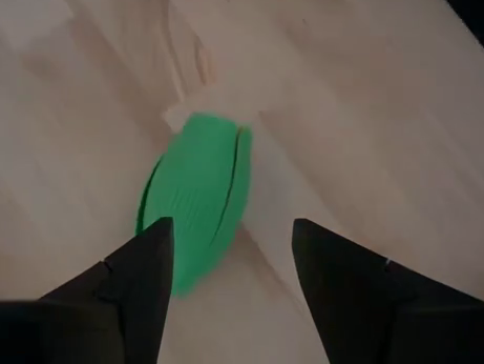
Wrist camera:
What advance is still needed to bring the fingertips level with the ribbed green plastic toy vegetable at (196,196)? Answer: 4.7 cm
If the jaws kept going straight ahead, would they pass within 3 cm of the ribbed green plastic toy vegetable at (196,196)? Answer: yes
